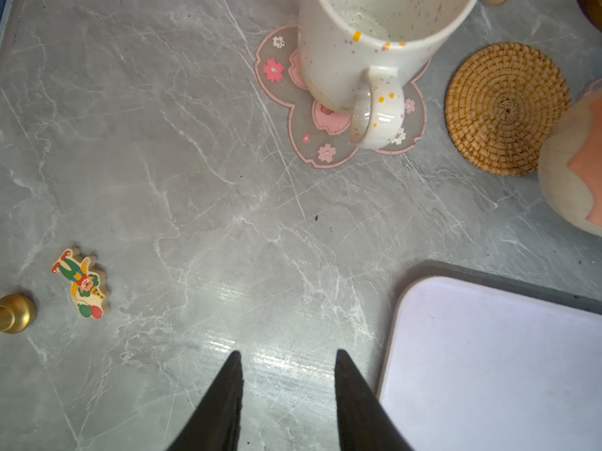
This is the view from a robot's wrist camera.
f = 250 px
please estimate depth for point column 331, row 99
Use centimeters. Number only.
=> 18.3
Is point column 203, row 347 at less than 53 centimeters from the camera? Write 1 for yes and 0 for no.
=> 1
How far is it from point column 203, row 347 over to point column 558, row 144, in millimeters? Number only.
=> 288
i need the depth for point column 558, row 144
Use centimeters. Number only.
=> 16.6
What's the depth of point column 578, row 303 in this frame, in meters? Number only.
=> 0.235
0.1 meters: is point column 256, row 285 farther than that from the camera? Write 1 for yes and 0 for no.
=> 1
